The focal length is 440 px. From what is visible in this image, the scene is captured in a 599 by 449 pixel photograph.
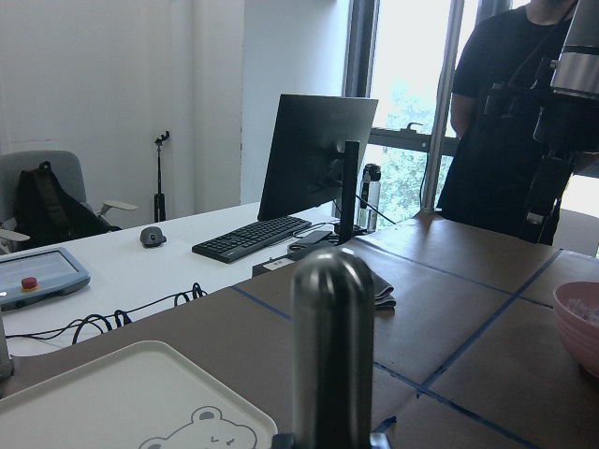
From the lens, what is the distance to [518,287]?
0.902 meters

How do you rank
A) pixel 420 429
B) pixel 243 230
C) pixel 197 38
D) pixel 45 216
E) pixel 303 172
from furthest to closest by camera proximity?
1. pixel 197 38
2. pixel 45 216
3. pixel 243 230
4. pixel 303 172
5. pixel 420 429

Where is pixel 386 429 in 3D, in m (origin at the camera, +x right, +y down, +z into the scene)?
(0.099, 0.234, 0.501)

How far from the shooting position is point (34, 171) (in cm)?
181.4

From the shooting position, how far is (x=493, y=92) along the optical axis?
0.507 meters

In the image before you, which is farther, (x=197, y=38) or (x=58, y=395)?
(x=197, y=38)

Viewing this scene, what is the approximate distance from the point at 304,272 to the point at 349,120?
121.5 centimetres

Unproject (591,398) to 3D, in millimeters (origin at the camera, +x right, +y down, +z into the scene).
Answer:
(386, 228, 572)

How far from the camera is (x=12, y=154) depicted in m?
1.812

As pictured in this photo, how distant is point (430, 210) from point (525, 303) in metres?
0.576

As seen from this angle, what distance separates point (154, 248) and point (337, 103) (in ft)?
2.170

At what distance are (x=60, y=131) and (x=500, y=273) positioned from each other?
2.349 metres

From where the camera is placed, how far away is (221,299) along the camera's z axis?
77.8 centimetres

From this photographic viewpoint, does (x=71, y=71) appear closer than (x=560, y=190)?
No

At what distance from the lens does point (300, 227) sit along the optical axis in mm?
1467

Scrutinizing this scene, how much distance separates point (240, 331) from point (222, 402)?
0.162 m

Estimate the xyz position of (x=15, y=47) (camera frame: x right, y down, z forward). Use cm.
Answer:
(-141.0, -89.3, 214.4)

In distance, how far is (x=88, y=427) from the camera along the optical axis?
18.73 inches

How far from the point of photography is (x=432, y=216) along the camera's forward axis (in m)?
1.378

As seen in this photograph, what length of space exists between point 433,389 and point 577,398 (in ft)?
0.628

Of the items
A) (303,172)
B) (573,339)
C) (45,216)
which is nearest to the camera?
(573,339)

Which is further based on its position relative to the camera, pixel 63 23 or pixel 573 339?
pixel 63 23

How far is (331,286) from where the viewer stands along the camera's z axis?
103mm
